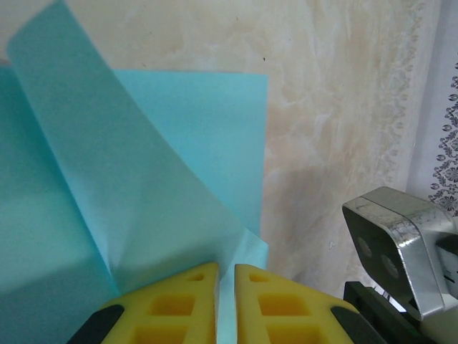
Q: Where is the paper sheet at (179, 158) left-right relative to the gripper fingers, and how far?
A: Left 1.3 cm.
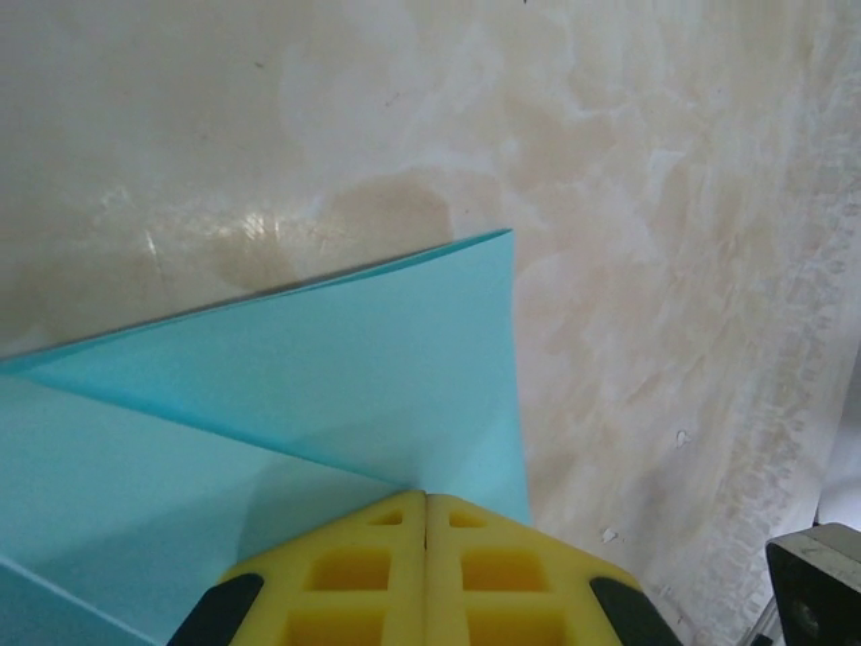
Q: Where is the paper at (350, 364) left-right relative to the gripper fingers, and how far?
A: Left 1.1 cm.
